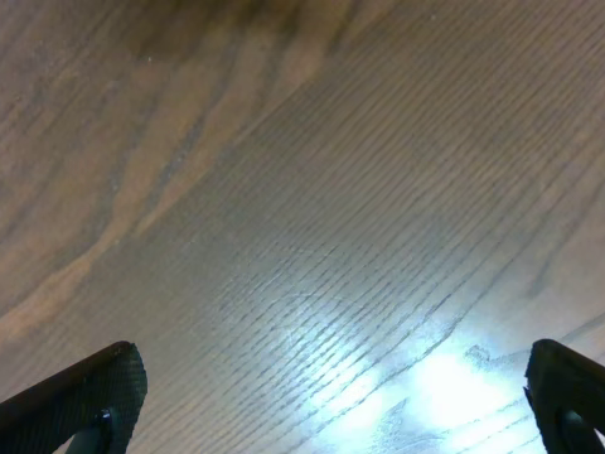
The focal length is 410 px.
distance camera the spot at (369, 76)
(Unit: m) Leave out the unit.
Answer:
0.208
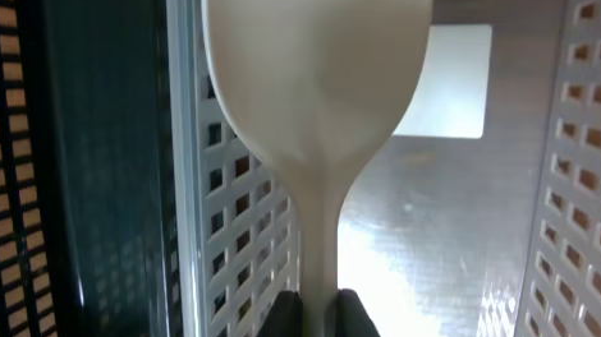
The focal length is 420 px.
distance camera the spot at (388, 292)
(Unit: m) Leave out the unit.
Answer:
0.198
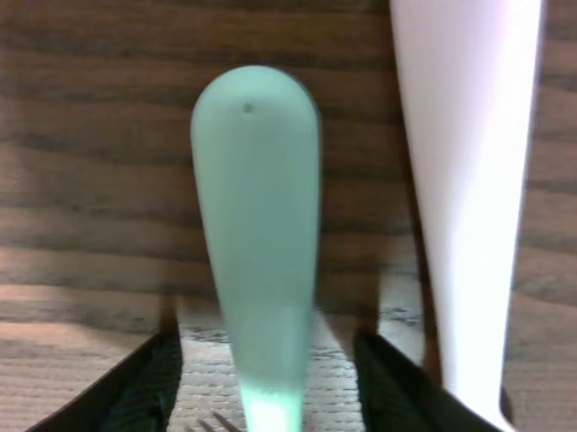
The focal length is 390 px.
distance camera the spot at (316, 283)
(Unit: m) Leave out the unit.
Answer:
0.090
